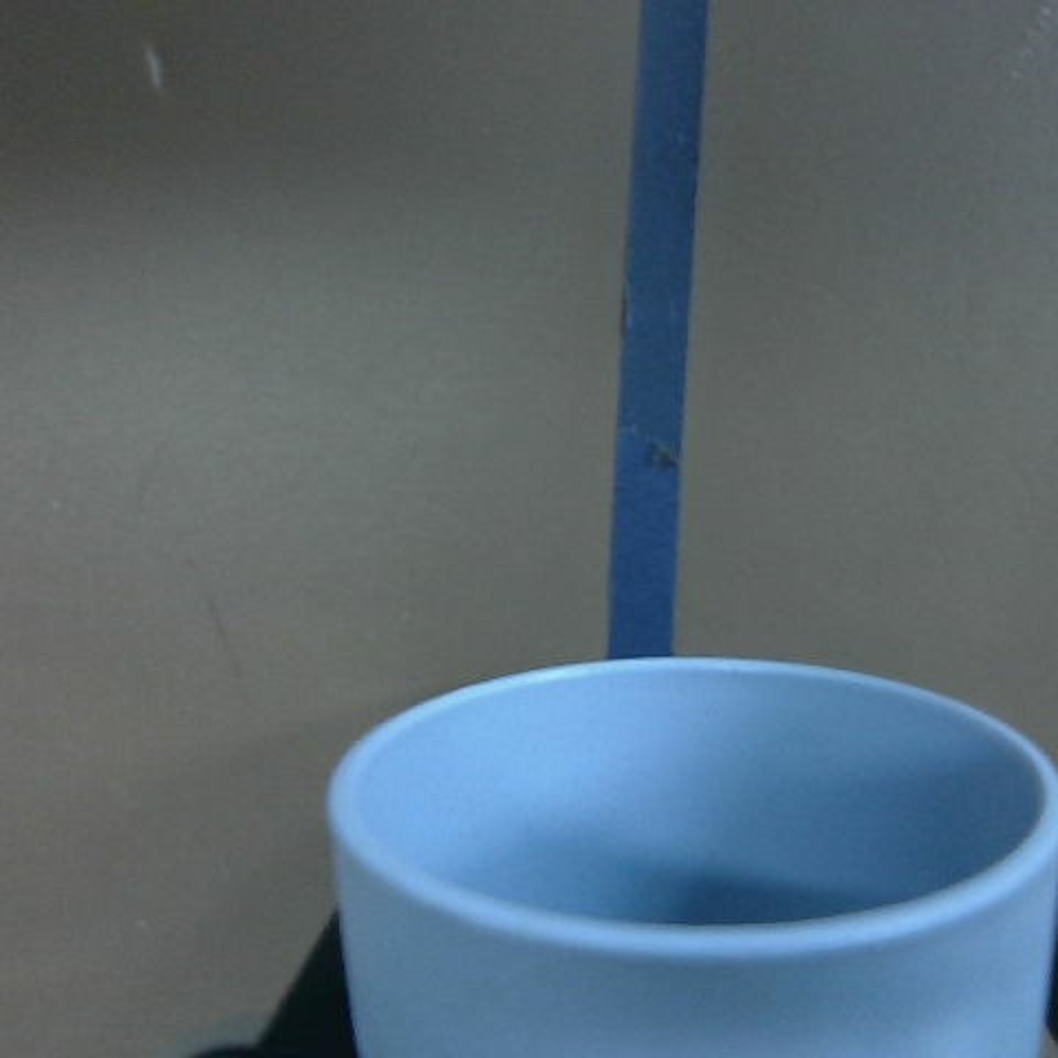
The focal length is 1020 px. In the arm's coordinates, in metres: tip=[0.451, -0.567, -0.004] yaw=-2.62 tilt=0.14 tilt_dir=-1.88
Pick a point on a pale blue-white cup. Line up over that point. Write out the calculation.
Pale blue-white cup: pixel (666, 858)
Spot straight below the gripper: (715, 900)
Gap right in the image: about -0.008 m
Gap up in the image: about 0.012 m
Image right, in the arm's axes = (cos(yaw), sin(yaw)) = (cos(-2.62), sin(-2.62)) = (-0.867, -0.498)
Image up, in the arm's axes = (-sin(yaw), cos(yaw)) = (0.498, -0.867)
Move = gap right * image right + gap up * image up = -0.008 * (-0.867, -0.498) + 0.012 * (0.498, -0.867) = (0.013, -0.006) m
Target = tip + move = (0.451, -0.567) + (0.013, -0.006) = (0.464, -0.573) m
Length of the move = sqrt(0.013^2 + (-0.006)^2) = 0.014 m
Lined up already (within 0.02 m)? 0.014 < 0.02, so yes
